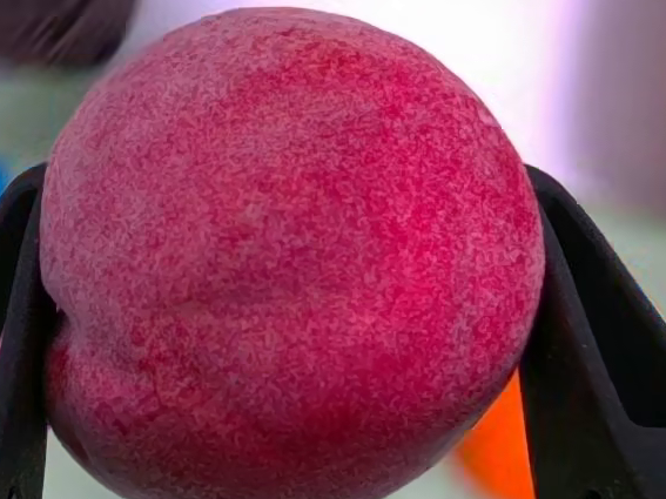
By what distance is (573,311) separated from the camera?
9.6 centimetres

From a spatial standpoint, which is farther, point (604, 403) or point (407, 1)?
point (407, 1)

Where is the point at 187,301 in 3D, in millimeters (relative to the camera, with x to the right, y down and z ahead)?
(-15, 5, 78)

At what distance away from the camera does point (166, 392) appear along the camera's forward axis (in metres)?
0.080

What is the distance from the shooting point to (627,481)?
80mm

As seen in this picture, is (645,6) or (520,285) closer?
(520,285)

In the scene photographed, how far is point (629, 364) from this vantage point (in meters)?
0.097

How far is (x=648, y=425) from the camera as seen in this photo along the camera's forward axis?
93mm

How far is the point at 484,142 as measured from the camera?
92 millimetres

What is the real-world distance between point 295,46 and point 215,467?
49 mm

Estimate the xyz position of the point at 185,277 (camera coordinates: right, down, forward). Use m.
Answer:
(-0.016, 0.003, 0.078)

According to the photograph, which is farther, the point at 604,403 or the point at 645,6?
the point at 645,6

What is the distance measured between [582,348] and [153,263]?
4.9 centimetres

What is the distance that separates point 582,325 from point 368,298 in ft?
0.095

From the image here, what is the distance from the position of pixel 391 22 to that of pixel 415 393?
303mm

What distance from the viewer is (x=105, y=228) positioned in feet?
0.270

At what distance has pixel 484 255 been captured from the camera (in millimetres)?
87

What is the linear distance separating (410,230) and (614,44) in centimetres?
31.6

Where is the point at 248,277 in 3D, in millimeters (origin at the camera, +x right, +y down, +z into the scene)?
(-9, 3, 78)

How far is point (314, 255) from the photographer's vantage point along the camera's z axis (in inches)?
3.11

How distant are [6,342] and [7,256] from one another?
18 millimetres
